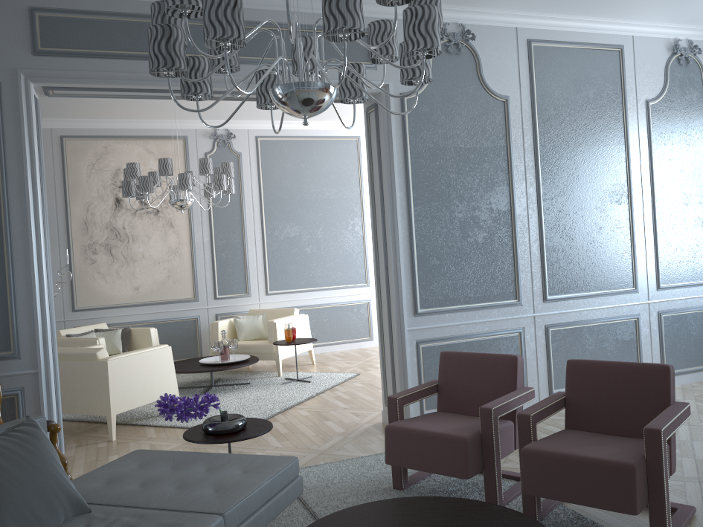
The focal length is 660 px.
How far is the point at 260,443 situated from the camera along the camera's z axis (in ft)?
13.9

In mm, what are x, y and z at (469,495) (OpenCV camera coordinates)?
(553, 1085, 3088)

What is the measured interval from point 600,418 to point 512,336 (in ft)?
5.41

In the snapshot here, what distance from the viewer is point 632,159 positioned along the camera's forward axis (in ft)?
16.0

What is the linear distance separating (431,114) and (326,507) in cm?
253

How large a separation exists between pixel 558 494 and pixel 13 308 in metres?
2.79

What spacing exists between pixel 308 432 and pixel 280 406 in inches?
32.0

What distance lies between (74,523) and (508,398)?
6.06 feet

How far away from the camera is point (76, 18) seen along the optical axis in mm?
3577

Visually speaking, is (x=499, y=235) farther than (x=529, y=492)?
Yes

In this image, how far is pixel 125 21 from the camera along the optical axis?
12.0ft

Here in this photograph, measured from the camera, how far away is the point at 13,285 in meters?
3.46

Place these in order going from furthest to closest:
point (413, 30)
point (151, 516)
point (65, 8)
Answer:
point (65, 8) → point (151, 516) → point (413, 30)

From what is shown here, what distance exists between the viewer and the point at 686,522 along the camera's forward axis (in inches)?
103

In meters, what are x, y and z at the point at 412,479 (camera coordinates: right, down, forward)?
(0.31, 1.08, 3.30)

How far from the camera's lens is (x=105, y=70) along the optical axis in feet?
11.9

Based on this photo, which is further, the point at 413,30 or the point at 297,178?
the point at 297,178

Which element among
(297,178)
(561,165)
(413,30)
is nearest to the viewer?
(413,30)

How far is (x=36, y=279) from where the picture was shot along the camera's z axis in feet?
11.5

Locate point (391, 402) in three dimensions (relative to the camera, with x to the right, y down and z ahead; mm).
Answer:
(196, 676, 3211)

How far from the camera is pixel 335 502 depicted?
3.11 meters

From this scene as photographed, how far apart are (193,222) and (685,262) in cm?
492

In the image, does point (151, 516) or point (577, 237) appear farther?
point (577, 237)
